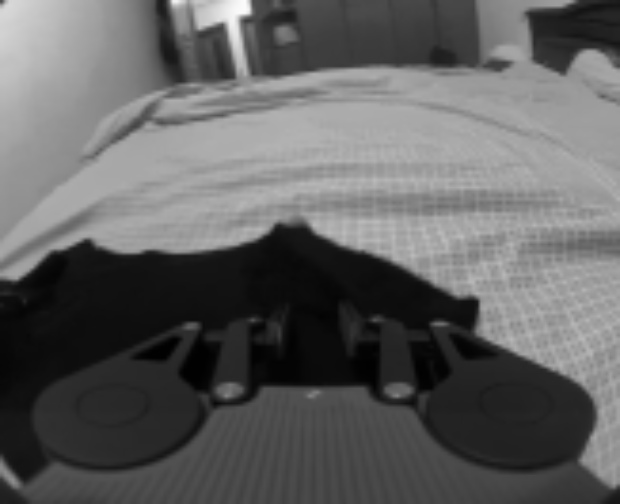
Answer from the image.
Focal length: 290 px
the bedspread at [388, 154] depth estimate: 33.4cm
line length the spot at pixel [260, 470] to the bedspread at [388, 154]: 34.4cm
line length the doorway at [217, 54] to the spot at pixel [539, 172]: 348.1cm
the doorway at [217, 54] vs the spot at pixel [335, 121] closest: the spot at pixel [335, 121]
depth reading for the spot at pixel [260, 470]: 3.5cm
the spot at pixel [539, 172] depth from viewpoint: 25.9cm
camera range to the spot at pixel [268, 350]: 9.1cm
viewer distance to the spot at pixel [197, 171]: 37.1cm
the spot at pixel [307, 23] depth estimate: 202.3cm
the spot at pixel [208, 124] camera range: 68.5cm
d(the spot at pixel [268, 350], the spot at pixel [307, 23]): 275.3cm
